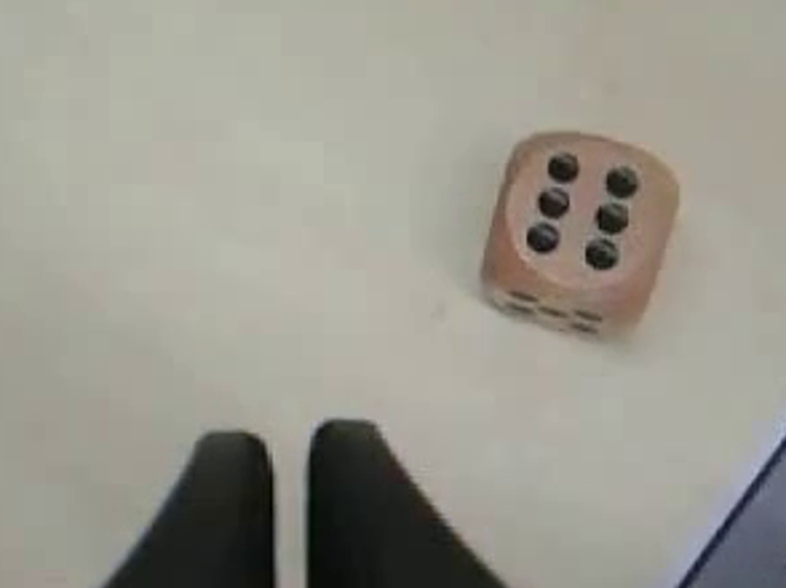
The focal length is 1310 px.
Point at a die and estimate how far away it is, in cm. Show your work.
Pixel: (586, 209)
Endpoints: (554, 324), (605, 141)
Size in pixels = √((605 - 554)² + (324 - 141)²) = 190 px
Real size ≈ 3.4 cm
Distance = focal length · real size / size in pixels = 1310 · 3.4 / 190 = 23.4 cm
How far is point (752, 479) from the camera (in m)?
0.237
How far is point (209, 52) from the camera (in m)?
0.277
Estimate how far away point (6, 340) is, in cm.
26.7
